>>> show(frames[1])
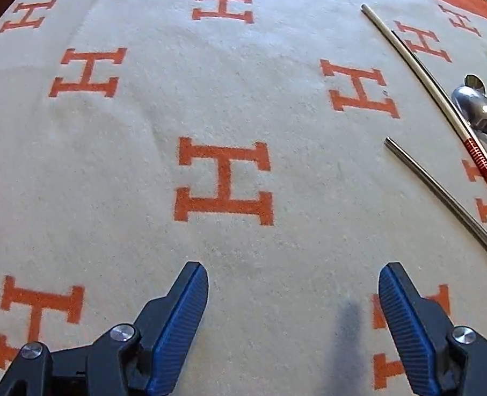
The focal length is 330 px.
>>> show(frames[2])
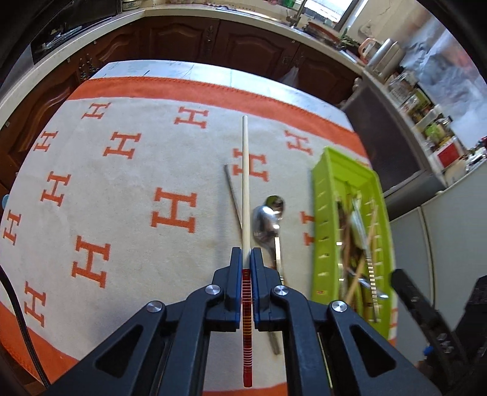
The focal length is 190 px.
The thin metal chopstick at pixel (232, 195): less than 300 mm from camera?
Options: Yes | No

Yes

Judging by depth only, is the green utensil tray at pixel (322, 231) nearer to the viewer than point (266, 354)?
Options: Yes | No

No

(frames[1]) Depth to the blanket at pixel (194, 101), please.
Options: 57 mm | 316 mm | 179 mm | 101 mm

179 mm

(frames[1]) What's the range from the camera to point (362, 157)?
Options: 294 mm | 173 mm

173 mm

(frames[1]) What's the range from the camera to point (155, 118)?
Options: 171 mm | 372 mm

171 mm

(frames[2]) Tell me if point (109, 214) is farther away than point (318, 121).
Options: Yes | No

No

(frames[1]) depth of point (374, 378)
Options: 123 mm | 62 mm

123 mm

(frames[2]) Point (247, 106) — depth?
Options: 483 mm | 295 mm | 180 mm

295 mm

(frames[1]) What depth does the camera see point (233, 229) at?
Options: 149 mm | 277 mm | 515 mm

149 mm

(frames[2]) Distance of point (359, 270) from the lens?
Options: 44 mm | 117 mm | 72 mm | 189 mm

189 mm

